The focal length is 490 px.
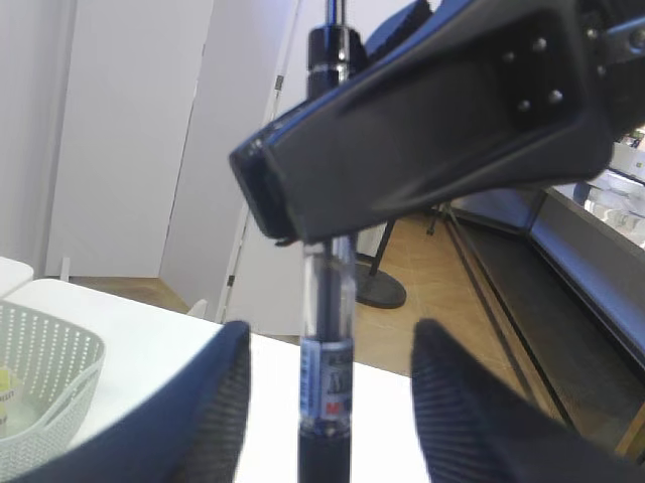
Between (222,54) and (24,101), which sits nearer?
(24,101)

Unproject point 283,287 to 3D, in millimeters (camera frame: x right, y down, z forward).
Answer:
(-144, 225, 1783)

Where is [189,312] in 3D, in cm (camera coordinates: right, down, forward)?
(-45.9, 30.0, 170.2)

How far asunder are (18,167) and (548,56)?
1.699 m

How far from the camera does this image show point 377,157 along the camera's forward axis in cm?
10.4

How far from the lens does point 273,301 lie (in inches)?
70.58

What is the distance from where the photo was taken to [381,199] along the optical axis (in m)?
0.105

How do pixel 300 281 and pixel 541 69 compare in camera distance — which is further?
pixel 300 281

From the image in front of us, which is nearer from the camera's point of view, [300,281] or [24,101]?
[24,101]

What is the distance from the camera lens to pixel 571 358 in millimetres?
2539

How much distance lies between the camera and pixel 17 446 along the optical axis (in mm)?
340

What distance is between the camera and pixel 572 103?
4.06 inches

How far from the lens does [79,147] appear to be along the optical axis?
163.0 cm

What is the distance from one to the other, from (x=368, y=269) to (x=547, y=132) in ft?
8.600

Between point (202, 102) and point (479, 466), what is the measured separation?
1.767 meters

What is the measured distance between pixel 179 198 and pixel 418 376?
1828 millimetres

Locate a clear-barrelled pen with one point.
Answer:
(329, 341)

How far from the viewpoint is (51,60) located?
1493 mm
